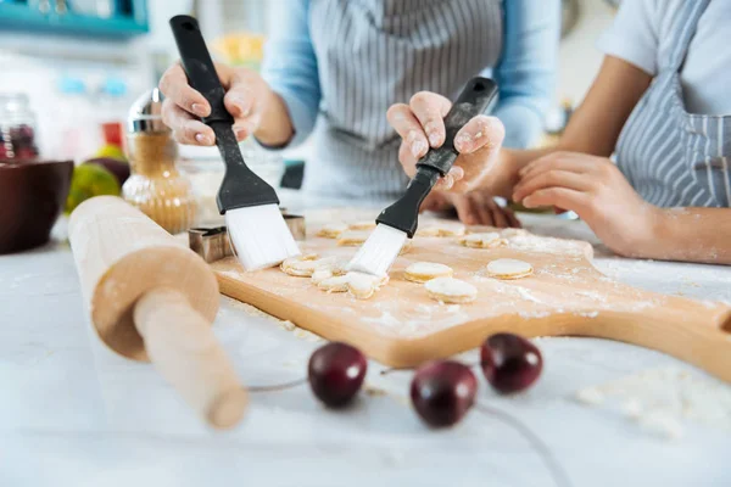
### What's the spatial distance between the wooden rolling pin at [154, 303] and the pepper grinder at [156, 168] in inches? Return JSON.
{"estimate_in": 13.7}

### What depth would a depth sensor at the camera report for the wooden rolling pin in inches? Return JSON.
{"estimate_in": 17.1}

### Estimate how far from the lens the point at [56, 399] is. [inches] Return JSON.
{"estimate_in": 17.1}

### When you look at this picture and think about how far things are from the camera, which would you say is nearer, the pepper grinder or the pastry brush at [239, 179]? Return JSON.
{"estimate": "pastry brush"}

### What's the range from the camera to the point at [418, 68] in inches? Return JSON.
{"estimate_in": 37.2}

### Estimate how far from the lens the point at [362, 46] is. [inches] Return JSON.
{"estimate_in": 37.3}

### camera to the point at [364, 55] distance pls
[inches] Return JSON.
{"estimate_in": 37.5}

### Find the real distance, not the image one, between the pastry brush at [239, 179] and the point at [418, 68]. [inches] Return JSON.
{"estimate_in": 16.3}

